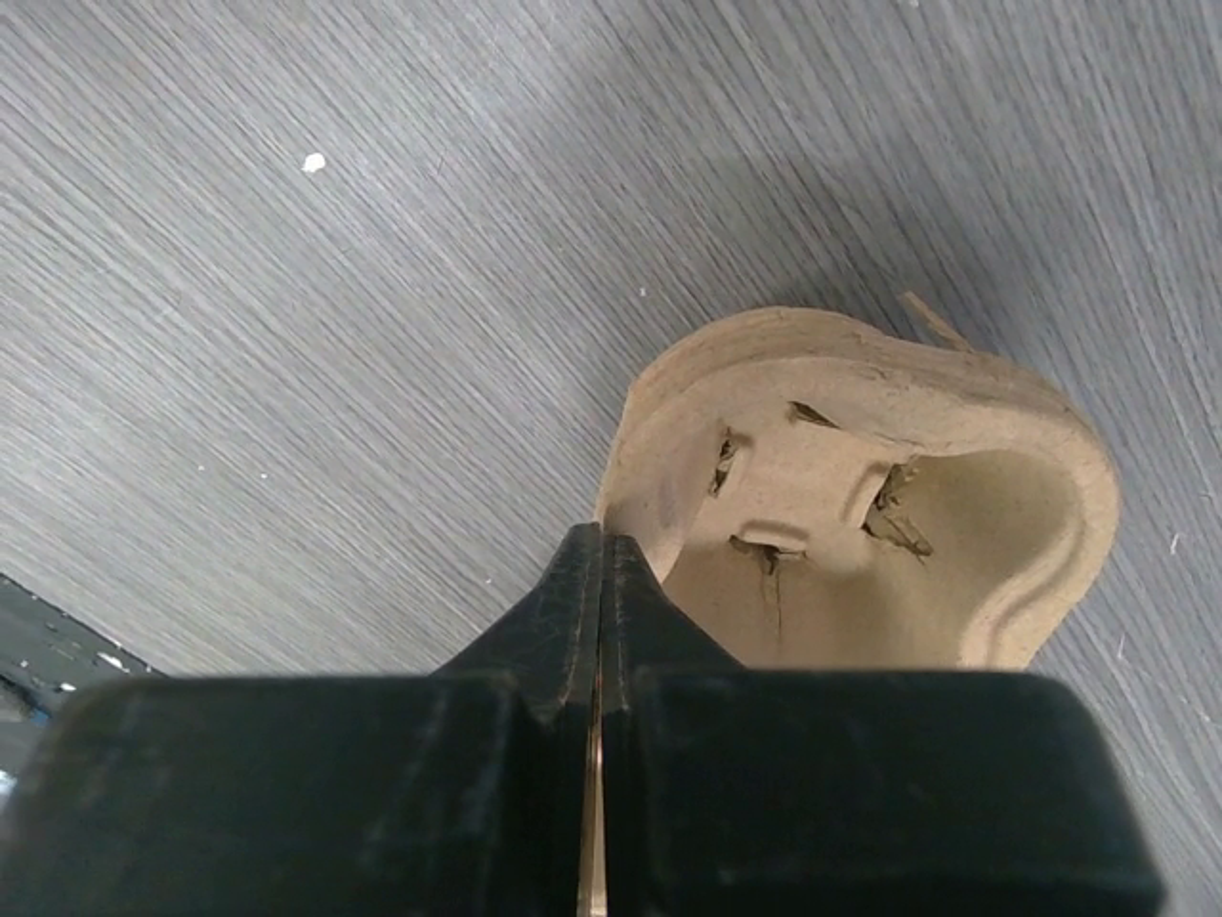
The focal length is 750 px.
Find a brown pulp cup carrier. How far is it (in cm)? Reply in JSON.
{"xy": [846, 495], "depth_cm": 19.4}
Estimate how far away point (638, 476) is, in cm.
14.1
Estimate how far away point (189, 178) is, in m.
0.17
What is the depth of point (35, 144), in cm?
16.9
